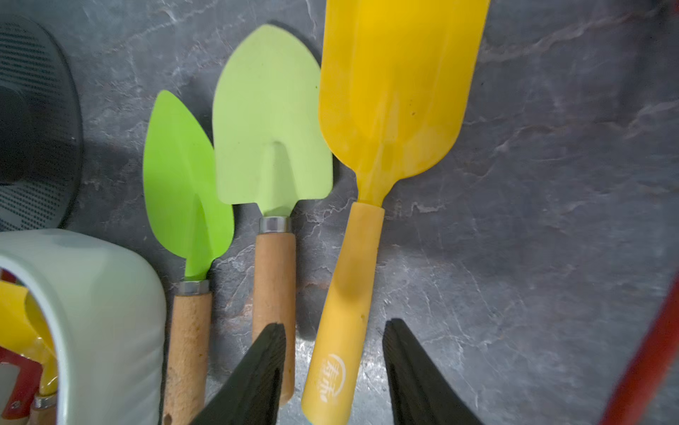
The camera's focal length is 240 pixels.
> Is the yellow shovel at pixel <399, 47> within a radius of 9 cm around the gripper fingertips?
no
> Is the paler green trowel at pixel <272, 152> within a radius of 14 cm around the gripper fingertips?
yes
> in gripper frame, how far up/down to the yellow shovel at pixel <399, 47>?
10.0 cm up
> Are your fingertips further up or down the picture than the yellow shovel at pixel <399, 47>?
down
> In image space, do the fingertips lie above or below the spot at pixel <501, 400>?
above
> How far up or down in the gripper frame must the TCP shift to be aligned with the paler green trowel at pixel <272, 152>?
5.0 cm up
